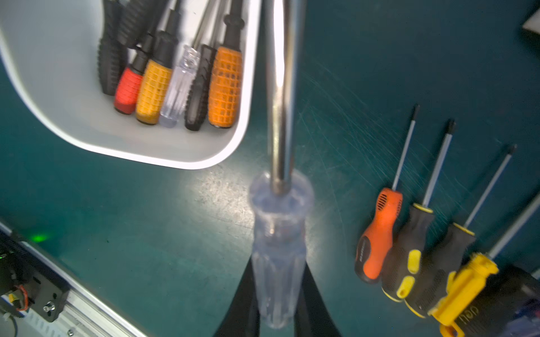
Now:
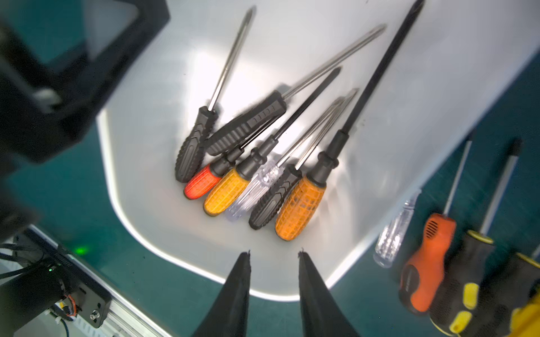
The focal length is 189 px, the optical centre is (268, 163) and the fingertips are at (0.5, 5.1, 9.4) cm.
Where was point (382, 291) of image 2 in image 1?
[342, 266]
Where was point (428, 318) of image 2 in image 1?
[379, 286]
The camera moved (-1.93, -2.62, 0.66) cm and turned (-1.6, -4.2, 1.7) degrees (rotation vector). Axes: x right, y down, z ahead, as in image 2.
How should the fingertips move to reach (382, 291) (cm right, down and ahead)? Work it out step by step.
Same point in image 1: (342, 266)
Lens distortion: small
With the camera's turn undone = (342, 266) rotated by (1.6, 4.2, -1.7) degrees = (360, 260)
Shift in y = 260 - 291 = -31 px
Pixels from centre = 260 - 163 = 97 px
Depth = (focal length * move down - pixels from centre * move ahead) / shift = (189 * (-2.62) - 97 * 0.66) / (-31) = (-495.18 - 64.02) / (-31) = -559.2 / (-31) = 18.0 cm
Right of the camera ≈ 10.8 cm
Down from the camera ≈ 11.4 cm
From the fingertips = (right, down, depth) - fingertips = (10.8, 11.4, 18.0) - (0.5, 5.1, 9.4) = (10.3, 6.3, 8.6) cm
Between the fingers? no
